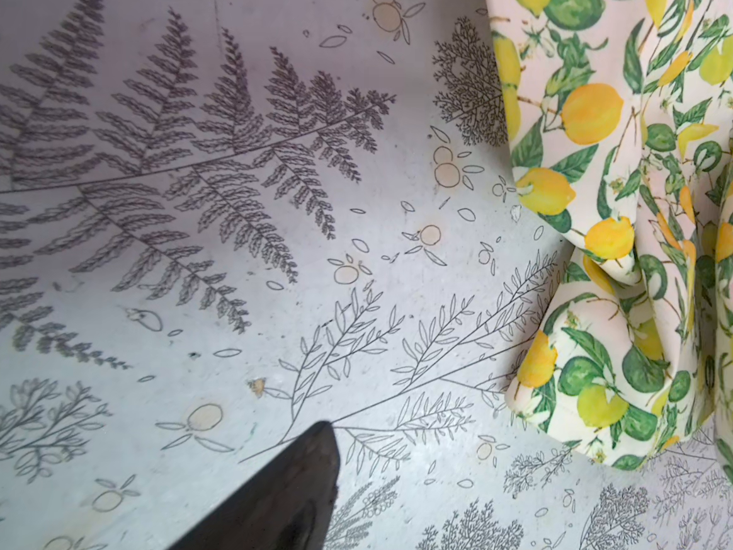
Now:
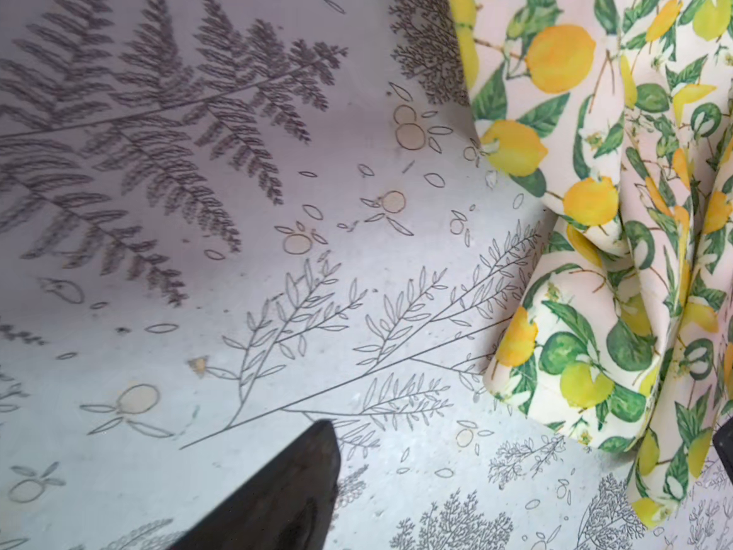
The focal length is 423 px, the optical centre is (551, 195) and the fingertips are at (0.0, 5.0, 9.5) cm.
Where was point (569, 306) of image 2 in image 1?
[586, 333]
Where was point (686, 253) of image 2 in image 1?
[693, 282]
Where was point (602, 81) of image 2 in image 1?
[626, 134]
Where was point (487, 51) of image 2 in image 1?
[527, 107]
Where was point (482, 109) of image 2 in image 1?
[520, 158]
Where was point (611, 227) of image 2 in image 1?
[626, 260]
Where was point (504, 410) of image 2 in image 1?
[520, 425]
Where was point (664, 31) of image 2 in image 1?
[673, 77]
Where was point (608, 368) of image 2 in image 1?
[623, 390]
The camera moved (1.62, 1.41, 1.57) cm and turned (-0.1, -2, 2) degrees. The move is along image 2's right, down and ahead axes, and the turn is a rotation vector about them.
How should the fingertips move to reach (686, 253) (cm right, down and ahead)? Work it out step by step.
Same point in image 1: (693, 282)
Lens distortion: small, but non-square pixels can throw off triangulation
Depth by eye ~ 20.2 cm
Right of the camera ~ 6.4 cm
Down from the camera ~ 2.6 cm
From the fingertips = (right, down, depth) - fingertips = (6.4, 2.6, 20.2) - (0.0, 5.0, 9.5) = (6.4, -2.4, 10.7) cm
If I closed now, would that point be between the fingertips? no
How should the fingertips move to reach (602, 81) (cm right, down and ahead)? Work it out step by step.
Same point in image 1: (626, 134)
Lens distortion: small
With the camera's turn undone = (626, 134) rotated by (0.1, 2, -2) degrees = (639, 130)
Parallax in y = 130 - 81 = 49 px
Pixels from centre = 130 - 195 = -65 px
Depth = (focal length * move down - pixels from centre * move ahead) / parallax = (423 * 1.41 - (-65) * 1.57) / 49 = (596.43 - (-102.05)) / 49 = 698.48 / 49 = 14.3 cm
Right of the camera ~ 1.7 cm
Down from the camera ~ -3.6 cm
From the fingertips = (right, down, depth) - fingertips = (1.7, -3.6, 14.3) - (0.0, 5.0, 9.5) = (1.7, -8.6, 4.8) cm
If I closed now, would that point be between the fingertips? no
